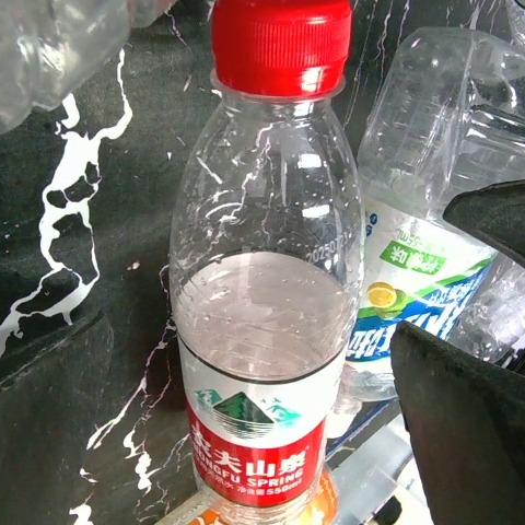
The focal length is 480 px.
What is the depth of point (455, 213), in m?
0.171
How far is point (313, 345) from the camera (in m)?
0.139
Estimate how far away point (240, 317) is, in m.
0.130
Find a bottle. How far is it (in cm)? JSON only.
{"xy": [469, 117], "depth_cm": 17.7}
